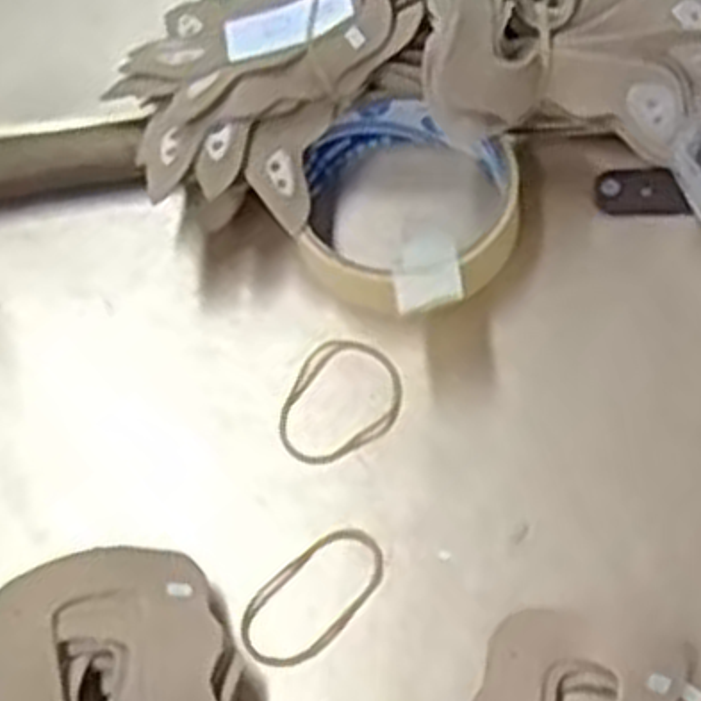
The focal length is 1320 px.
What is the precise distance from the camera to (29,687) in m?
0.414

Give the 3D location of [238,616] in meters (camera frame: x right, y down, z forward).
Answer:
(-0.037, 0.088, 0.438)

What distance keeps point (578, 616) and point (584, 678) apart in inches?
0.88

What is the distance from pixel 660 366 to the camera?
471 mm

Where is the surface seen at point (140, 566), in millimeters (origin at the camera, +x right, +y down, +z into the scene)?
(-69, 71, 435)

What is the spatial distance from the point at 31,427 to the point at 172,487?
0.060m

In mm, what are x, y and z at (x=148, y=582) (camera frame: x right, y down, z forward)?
(-65, 75, 431)

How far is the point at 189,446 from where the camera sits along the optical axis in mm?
477

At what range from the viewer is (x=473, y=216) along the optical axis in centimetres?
51.4

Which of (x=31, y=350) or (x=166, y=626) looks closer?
(x=166, y=626)

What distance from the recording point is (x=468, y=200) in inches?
20.39

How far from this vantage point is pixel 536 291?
1.610 feet

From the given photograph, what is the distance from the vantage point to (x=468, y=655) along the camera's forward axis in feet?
1.380

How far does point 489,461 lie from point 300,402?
0.238ft

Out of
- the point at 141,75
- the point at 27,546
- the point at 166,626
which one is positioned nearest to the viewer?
the point at 166,626

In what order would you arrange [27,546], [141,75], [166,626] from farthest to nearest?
[141,75]
[27,546]
[166,626]

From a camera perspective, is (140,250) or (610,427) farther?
(140,250)

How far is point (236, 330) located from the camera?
0.498 metres

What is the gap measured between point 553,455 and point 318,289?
0.368ft

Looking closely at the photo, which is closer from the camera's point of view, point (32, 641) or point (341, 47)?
point (32, 641)

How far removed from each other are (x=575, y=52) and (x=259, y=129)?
0.388 ft

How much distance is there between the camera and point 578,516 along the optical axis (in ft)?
1.454
